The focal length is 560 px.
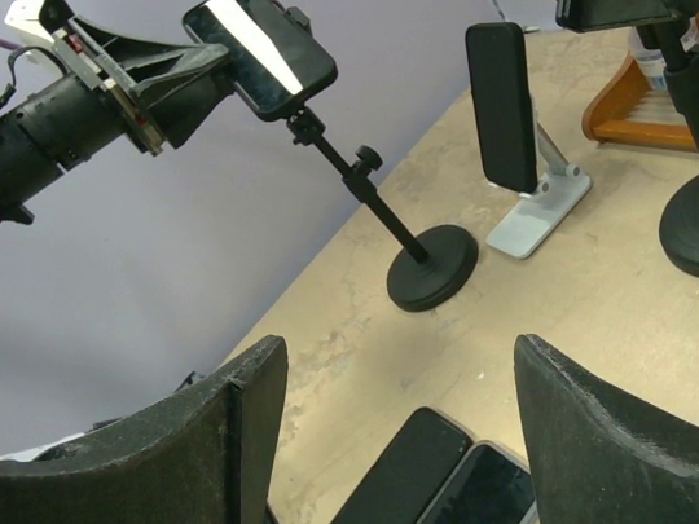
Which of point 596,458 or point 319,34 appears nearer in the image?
point 596,458

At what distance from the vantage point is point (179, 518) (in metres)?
0.079

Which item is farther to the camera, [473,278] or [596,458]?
[473,278]

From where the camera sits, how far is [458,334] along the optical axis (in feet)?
1.734

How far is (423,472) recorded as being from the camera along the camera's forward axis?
440 mm

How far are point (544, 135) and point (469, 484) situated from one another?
0.326 m

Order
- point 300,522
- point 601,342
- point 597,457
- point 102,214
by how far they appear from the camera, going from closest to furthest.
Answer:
point 597,457 → point 601,342 → point 300,522 → point 102,214

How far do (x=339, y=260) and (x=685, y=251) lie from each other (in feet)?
1.520

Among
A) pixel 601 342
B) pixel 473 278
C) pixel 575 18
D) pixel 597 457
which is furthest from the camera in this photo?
pixel 473 278

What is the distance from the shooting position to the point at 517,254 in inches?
21.05

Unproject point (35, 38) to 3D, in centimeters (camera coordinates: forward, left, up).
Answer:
(46.6, 24.1, 17.2)

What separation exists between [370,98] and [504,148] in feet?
1.212

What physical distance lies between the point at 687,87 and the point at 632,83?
0.825 feet

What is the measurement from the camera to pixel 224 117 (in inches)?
30.28

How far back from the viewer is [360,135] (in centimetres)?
85.2

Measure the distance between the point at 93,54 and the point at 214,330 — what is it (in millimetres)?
464

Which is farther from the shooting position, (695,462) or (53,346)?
(53,346)

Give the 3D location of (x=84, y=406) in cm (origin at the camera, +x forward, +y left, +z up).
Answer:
(78.3, 35.4, -19.6)

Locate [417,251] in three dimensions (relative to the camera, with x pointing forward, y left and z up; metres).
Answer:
(0.604, -0.074, 0.011)

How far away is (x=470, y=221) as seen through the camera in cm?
63.3

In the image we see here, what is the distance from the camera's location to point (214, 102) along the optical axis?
0.479 meters

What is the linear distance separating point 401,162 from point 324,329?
0.302 m

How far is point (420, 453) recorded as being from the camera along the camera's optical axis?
0.454m
